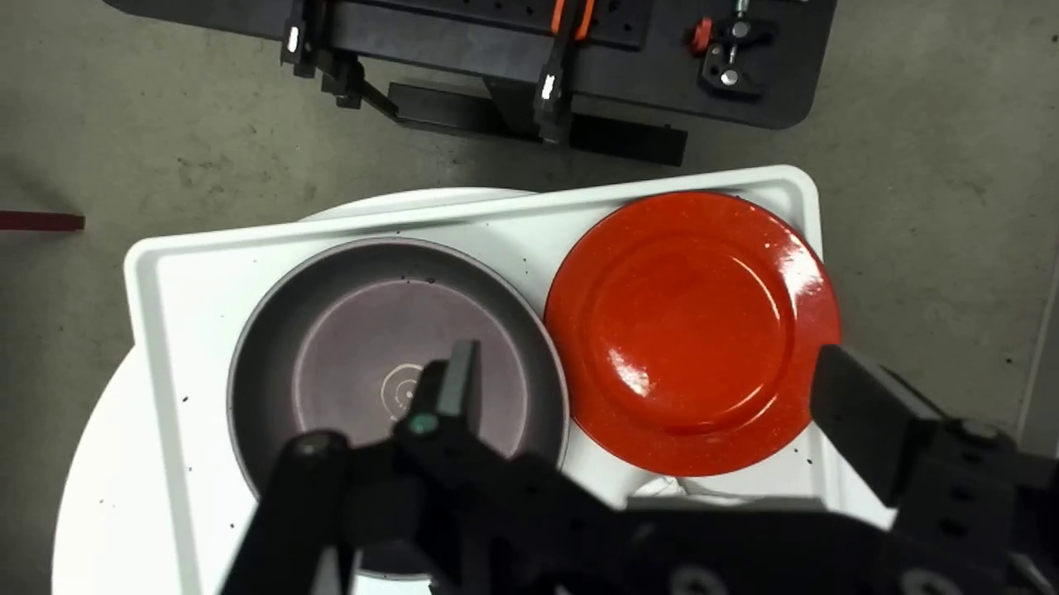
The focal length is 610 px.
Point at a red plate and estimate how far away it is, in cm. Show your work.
Pixel: (687, 326)
Opposite edges: (656, 195), (737, 470)
Size in the image = √((737 - 656)² + (470 - 195)²) = 287 px
Actual size ≈ 25.3 cm
Depth = focal length · actual size / size in the image = 610 · 25.3 / 287 = 53.8 cm
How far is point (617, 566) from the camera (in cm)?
7.5
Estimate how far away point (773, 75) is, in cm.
45.3
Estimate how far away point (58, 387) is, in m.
1.445
